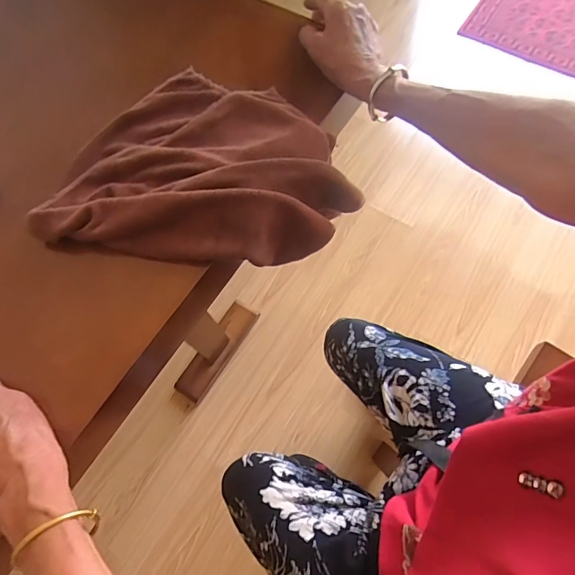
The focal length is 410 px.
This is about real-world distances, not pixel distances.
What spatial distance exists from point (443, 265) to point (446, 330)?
191 mm

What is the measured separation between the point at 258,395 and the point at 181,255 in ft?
2.304

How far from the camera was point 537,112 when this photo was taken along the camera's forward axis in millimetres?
321

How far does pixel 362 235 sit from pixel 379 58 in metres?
0.767

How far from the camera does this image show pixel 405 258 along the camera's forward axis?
1.185 meters

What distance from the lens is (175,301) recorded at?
0.403 meters

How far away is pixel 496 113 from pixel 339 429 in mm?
814

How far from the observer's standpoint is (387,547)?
374 millimetres

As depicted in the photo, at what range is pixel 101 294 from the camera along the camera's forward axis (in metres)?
0.419

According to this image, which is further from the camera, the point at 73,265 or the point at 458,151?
the point at 73,265

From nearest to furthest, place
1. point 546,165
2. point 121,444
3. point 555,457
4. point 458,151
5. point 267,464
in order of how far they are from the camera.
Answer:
point 555,457 < point 546,165 < point 458,151 < point 267,464 < point 121,444

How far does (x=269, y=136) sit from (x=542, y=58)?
1.421 m

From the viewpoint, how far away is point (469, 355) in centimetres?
108.6

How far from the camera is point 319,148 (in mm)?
432

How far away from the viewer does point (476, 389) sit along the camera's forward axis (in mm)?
524

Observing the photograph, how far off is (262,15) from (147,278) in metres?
0.392

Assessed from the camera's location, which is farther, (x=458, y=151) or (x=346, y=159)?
(x=346, y=159)

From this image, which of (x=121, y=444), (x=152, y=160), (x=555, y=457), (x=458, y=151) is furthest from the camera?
(x=121, y=444)

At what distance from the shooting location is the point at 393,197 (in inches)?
47.58

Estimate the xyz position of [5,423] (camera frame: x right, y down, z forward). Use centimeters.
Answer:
(-21.5, 10.4, 31.5)

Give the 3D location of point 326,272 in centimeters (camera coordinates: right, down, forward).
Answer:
(10.8, -4.1, 115.0)

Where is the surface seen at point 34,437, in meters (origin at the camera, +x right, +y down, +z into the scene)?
(-0.194, 0.115, 0.317)
